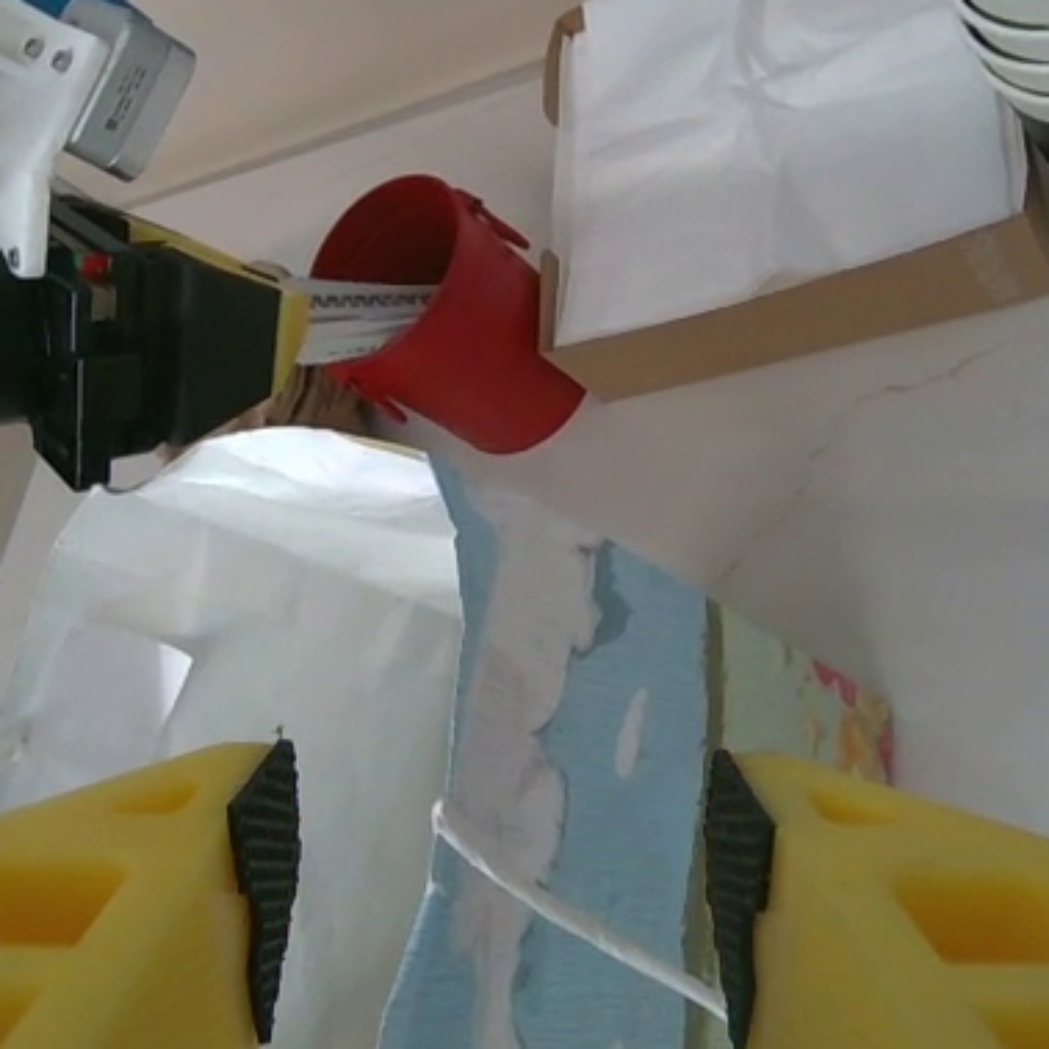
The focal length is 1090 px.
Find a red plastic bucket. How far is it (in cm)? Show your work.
Position in the image: (466, 366)
Endpoints: (382, 187), (485, 450)
Apparent span = sqrt((485 - 382)^2 + (450 - 187)^2) = 282 px
Real span: about 13.8 cm
Distance from the camera = focal length * real span / apparent span = 1090 * 13.8 / 282 = 53.3 cm
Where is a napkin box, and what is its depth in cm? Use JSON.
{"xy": [981, 269], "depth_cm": 40.8}
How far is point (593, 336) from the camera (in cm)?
48.1
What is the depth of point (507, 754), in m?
0.203
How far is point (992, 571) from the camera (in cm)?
39.1
